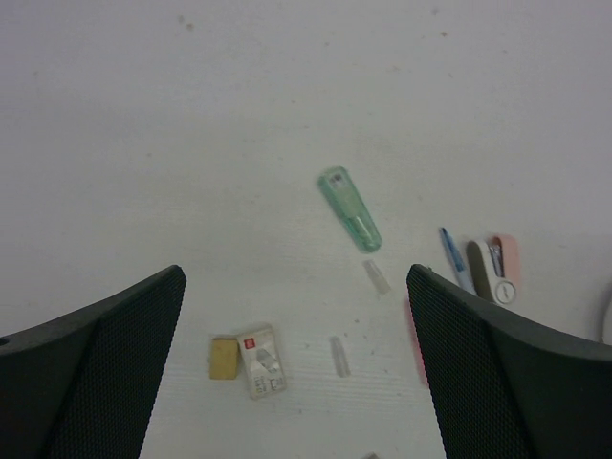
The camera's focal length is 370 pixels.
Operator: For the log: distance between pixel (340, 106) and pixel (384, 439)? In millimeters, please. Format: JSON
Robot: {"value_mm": 312}
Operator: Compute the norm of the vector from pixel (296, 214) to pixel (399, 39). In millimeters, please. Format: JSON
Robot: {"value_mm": 216}
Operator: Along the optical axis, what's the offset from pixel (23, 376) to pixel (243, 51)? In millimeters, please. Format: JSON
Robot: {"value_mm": 292}
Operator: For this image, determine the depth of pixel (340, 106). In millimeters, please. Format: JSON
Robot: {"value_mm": 366}
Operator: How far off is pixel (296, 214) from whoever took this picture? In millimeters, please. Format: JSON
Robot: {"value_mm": 346}
